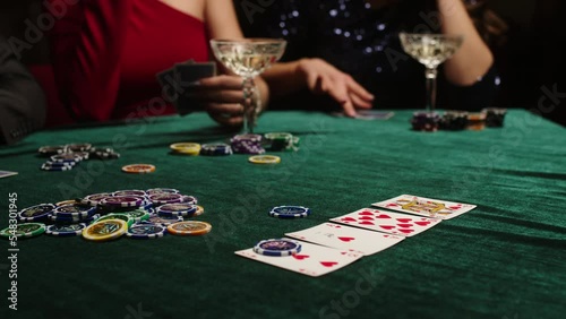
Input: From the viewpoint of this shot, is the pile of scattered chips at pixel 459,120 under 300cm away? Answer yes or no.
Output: yes
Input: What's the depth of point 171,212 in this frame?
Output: 87.1cm
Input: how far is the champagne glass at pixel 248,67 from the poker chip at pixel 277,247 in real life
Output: 52.8cm
